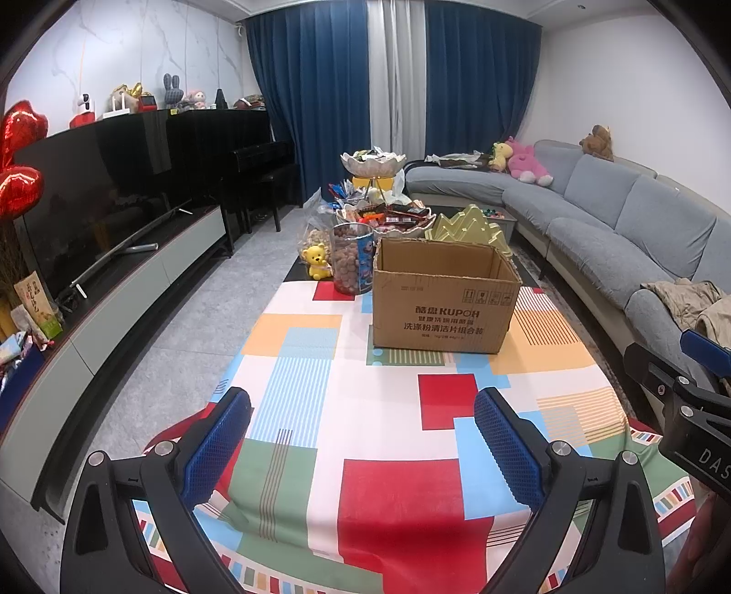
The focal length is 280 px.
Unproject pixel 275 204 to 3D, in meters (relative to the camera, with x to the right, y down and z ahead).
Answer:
(-0.695, -0.848, 2.057)

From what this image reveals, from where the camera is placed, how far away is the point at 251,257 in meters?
1.796

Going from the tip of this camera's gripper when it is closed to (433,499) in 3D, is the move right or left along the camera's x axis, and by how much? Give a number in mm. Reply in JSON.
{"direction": "right", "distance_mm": 86}

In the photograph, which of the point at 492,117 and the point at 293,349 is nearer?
the point at 293,349

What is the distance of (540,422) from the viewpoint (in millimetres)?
341

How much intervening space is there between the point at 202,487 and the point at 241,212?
237.3 cm

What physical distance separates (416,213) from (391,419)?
1.854 ft

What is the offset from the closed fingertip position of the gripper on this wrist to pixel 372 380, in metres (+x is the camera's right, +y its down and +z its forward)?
(0.016, 0.075, 0.305)

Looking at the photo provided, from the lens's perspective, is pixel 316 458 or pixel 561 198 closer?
pixel 316 458

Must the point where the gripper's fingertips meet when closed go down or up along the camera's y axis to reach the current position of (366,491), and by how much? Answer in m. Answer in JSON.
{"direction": "down", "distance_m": 0.184}

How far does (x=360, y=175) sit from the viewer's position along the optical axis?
28.88 inches

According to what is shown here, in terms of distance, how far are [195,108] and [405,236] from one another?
1999 millimetres

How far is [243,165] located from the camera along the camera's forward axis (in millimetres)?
1552

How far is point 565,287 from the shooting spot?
133.2 centimetres

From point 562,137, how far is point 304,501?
10.756 feet

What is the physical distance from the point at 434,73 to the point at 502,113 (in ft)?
2.560

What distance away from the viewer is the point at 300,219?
238.0cm

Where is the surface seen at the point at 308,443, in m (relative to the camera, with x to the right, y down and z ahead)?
(-0.074, 0.180, 0.347)

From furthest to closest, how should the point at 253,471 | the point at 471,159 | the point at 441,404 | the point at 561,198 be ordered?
the point at 471,159 → the point at 561,198 → the point at 441,404 → the point at 253,471

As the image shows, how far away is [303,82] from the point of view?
6.542 ft

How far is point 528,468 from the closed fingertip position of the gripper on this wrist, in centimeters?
8.5

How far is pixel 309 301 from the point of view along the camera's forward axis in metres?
0.616

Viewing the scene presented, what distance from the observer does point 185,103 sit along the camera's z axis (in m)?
1.272

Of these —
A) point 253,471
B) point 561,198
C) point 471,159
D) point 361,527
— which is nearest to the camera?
point 361,527

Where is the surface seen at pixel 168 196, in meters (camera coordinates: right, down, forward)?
(-1.249, -0.739, 1.388)

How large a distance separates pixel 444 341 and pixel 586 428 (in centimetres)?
29.6

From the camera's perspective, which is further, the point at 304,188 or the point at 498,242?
the point at 304,188
